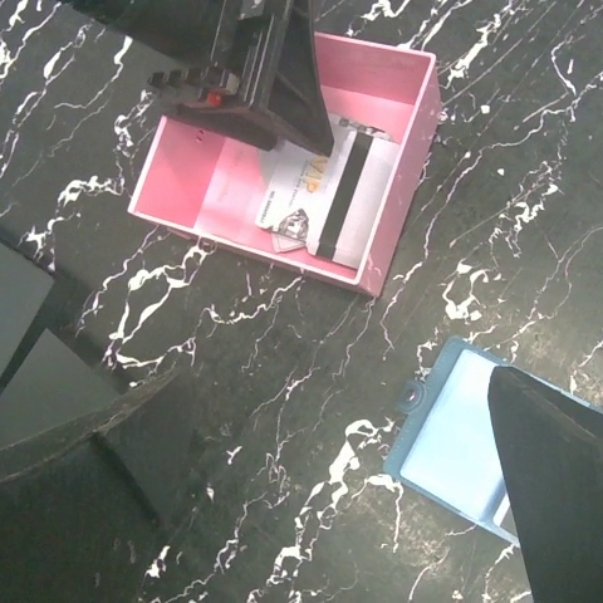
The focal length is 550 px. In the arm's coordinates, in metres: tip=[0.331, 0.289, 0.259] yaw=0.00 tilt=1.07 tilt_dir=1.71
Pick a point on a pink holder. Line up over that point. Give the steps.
Pink holder: at (197, 195)
Where the gripper would land: (422, 392)
Offset right in the image ≈ -0.169 m
Offset up in the image ≈ 0.154 m
Image right, in the arm's axes = (cos(yaw), sin(yaw)) = (cos(0.00), sin(0.00)) = (1.000, 0.000)
Image up, in the arm's axes = (-sin(yaw), cos(yaw)) = (0.000, 1.000)
Move = offset right · image right + offset up · image up = -0.169 · (1.000, 0.000) + 0.154 · (0.000, 1.000) = (-0.169, 0.154) m
Goal = tip + move = (0.331, 0.289) + (-0.169, 0.154) = (0.162, 0.443) m
Distance to move = √((-0.169)² + 0.154²) = 0.229 m
Lined up before the move (within 0.02 m)? 0.229 ≥ 0.02, so no
